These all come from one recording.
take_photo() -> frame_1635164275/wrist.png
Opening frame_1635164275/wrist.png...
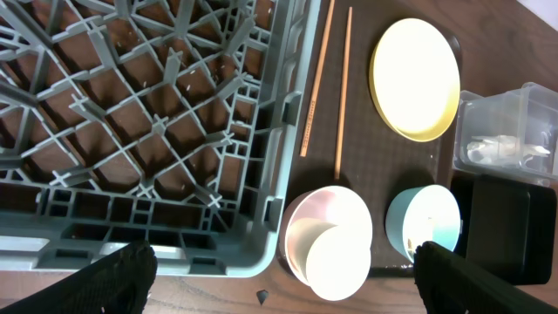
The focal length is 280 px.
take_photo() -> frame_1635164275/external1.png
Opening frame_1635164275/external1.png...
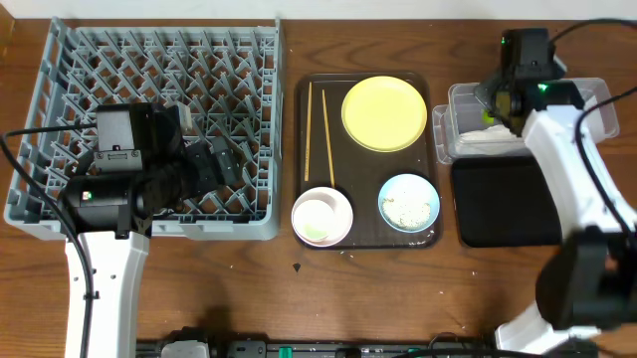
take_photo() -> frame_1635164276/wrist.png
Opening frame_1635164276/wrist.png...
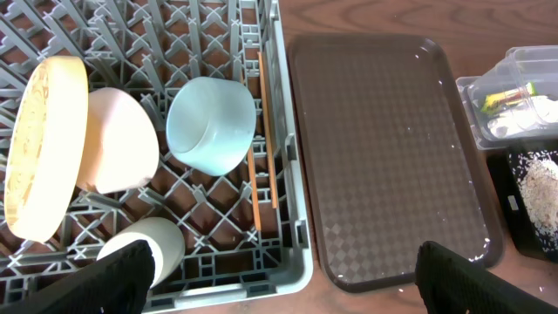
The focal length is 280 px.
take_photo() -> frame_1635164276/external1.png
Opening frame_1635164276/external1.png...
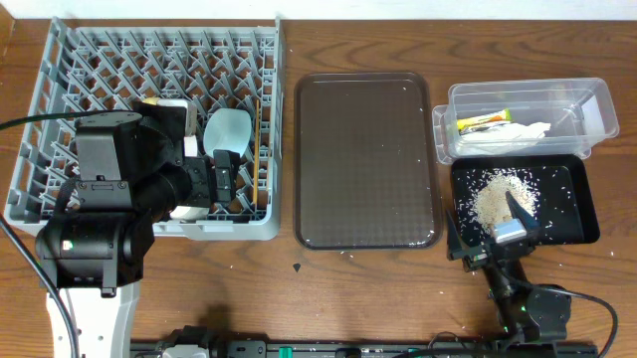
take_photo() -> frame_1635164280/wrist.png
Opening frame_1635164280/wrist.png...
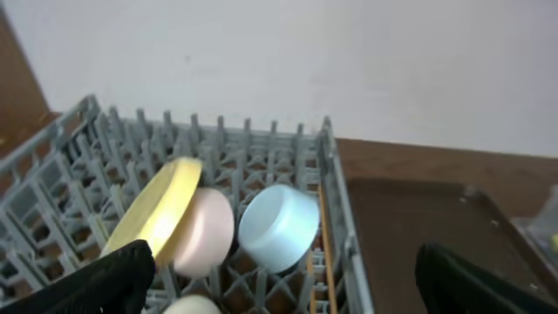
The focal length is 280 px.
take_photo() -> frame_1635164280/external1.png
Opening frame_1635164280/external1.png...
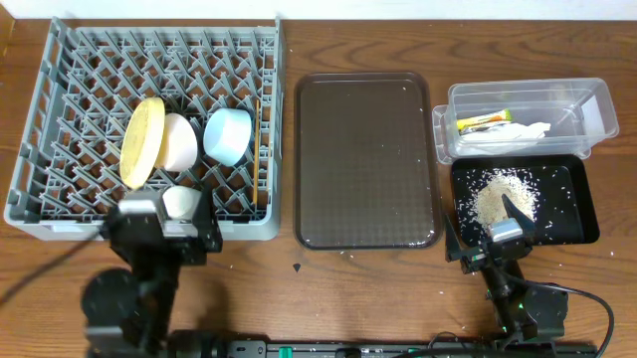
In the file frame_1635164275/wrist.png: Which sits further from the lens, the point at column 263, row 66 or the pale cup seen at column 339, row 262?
the point at column 263, row 66
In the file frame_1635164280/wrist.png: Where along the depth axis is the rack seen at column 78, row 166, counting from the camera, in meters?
roughly 0.512 meters
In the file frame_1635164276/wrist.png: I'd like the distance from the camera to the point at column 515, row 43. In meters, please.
roughly 0.577 meters
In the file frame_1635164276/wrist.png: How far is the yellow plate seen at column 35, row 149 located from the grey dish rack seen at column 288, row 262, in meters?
roughly 0.278 meters
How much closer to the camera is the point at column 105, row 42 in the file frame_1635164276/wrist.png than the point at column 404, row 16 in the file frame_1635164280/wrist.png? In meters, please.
0.138 meters
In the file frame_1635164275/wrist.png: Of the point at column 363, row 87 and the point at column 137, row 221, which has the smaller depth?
the point at column 137, row 221
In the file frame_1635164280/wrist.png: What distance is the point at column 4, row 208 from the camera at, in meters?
roughly 0.386 meters
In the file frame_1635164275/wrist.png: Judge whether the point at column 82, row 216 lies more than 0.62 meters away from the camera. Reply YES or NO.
NO
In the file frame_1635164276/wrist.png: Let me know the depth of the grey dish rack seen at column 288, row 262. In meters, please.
roughly 0.344 meters
